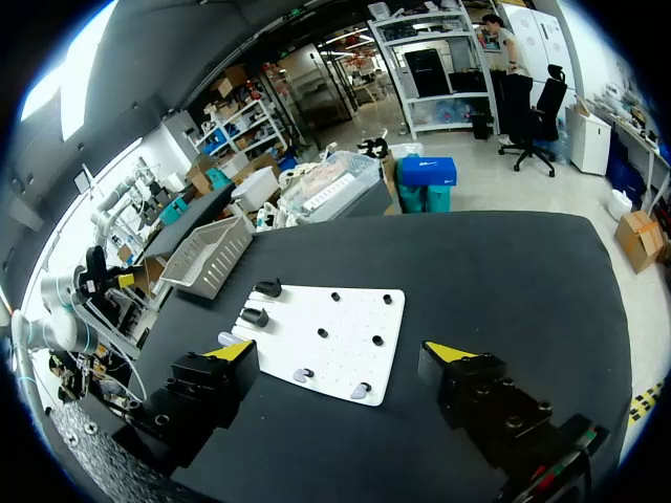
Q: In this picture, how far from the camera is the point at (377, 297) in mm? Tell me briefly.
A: Roughly 305 millimeters from the viewpoint.
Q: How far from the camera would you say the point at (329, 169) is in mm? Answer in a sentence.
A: It's 1043 millimeters away.
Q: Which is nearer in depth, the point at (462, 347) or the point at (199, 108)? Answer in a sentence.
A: The point at (462, 347) is closer.
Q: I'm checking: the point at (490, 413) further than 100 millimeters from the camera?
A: no
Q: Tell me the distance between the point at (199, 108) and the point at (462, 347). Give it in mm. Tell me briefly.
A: Roughly 5909 millimeters.
